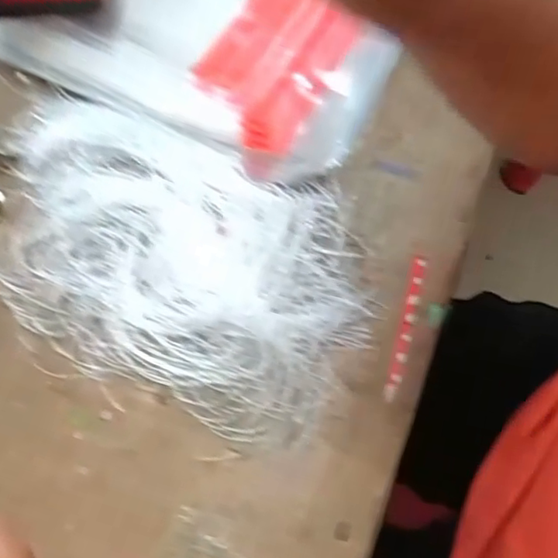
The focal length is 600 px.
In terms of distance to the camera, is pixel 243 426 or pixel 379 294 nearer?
pixel 243 426

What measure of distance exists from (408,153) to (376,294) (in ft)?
0.368

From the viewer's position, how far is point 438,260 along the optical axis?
37.1cm

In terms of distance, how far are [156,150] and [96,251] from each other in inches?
3.21

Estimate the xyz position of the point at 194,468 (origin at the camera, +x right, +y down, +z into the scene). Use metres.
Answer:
(-0.045, 0.102, 0.319)

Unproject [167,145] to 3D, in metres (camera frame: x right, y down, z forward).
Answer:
(-0.076, -0.091, 0.407)

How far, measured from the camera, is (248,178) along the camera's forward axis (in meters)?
0.390

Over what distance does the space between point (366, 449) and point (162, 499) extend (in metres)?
0.111

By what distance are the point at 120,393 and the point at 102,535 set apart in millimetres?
75

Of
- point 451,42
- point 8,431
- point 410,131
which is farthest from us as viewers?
point 410,131

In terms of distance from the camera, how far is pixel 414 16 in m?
0.216

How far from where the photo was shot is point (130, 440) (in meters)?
0.328

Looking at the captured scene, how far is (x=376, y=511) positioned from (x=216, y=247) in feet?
0.578

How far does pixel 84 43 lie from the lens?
1.449ft

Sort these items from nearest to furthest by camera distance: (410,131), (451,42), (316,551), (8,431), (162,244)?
(451,42) < (316,551) < (8,431) < (162,244) < (410,131)

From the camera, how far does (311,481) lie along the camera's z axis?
315 millimetres

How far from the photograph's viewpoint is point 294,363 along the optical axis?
34.0cm

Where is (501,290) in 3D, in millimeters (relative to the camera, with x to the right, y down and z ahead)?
(458, 23, 1236)

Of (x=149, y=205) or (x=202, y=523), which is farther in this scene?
(x=149, y=205)

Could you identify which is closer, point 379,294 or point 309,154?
point 379,294

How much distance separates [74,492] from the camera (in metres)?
0.315

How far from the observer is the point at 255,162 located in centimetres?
39.1

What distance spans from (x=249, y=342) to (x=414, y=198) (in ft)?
0.489
